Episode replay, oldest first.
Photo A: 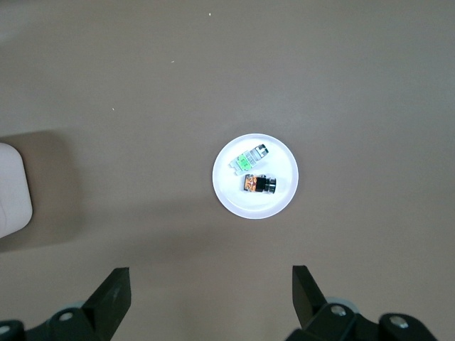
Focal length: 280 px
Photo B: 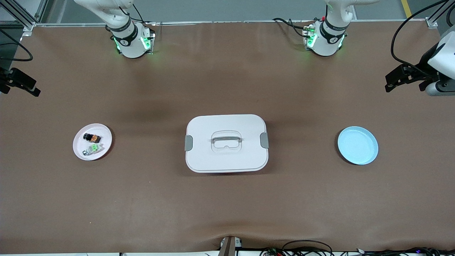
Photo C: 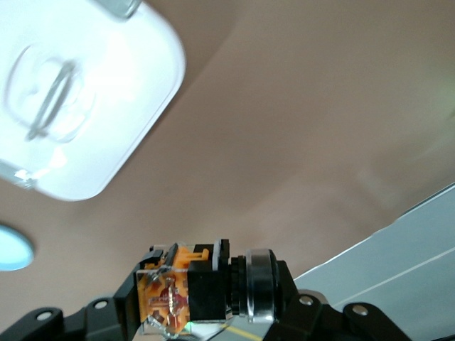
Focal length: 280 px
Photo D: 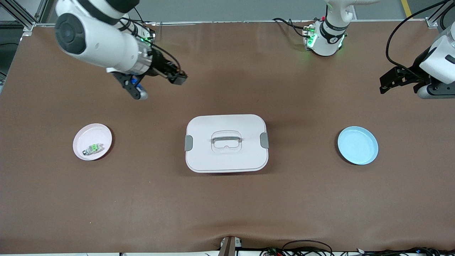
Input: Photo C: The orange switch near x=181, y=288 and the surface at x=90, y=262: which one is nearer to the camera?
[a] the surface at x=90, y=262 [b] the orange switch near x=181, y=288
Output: [b] the orange switch near x=181, y=288
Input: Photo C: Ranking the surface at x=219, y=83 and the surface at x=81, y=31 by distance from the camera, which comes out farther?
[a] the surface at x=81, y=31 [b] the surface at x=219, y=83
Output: [b] the surface at x=219, y=83
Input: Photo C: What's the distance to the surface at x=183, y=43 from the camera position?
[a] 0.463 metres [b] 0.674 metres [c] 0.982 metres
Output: [a] 0.463 metres
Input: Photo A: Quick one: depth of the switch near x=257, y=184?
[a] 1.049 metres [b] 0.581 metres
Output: [b] 0.581 metres
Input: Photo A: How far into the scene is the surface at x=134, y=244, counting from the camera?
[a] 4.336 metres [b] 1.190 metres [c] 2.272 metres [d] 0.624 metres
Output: [d] 0.624 metres
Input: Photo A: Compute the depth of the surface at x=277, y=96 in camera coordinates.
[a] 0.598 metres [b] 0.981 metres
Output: [a] 0.598 metres
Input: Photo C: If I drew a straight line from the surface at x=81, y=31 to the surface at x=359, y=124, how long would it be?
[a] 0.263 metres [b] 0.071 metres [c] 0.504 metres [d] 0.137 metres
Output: [c] 0.504 metres
